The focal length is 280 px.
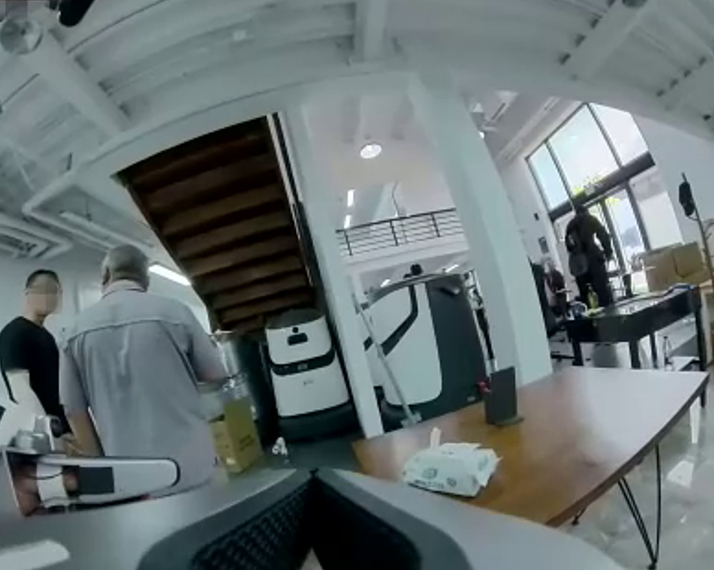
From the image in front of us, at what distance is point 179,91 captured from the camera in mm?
1443

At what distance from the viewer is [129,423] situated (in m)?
0.582

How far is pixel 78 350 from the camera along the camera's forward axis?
0.588 meters

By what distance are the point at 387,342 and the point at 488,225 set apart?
3.051 ft

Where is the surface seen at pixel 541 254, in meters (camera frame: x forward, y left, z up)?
(6.376, -4.491, 0.849)

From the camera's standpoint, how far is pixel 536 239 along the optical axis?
6434 mm

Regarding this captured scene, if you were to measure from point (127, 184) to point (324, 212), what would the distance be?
1632 millimetres

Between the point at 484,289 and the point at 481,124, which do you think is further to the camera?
the point at 481,124

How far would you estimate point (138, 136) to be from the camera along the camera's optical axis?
55.33 inches

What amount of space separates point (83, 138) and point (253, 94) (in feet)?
4.162

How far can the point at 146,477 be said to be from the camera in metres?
0.139

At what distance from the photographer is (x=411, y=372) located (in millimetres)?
1716

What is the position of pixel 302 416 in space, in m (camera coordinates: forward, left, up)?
(1.982, 0.411, -1.027)

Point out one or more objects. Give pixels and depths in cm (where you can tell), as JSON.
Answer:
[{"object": "table", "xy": [587, 421]}, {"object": "pack", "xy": [451, 467], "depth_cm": 46.0}]

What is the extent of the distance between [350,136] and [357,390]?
620.9 centimetres

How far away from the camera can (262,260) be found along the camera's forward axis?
2.860m

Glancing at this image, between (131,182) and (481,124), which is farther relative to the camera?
(481,124)
